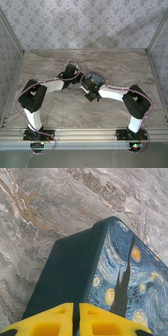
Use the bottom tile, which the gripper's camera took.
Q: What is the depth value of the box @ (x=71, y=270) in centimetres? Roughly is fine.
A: roughly 12 centimeters
